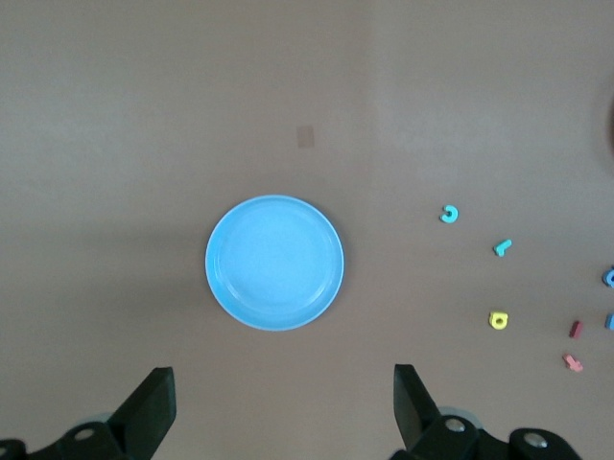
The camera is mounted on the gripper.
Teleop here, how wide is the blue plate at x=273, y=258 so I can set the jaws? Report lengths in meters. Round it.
About 0.20 m.
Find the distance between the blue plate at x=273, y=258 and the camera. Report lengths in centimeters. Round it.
Roughly 55 cm from the viewpoint.
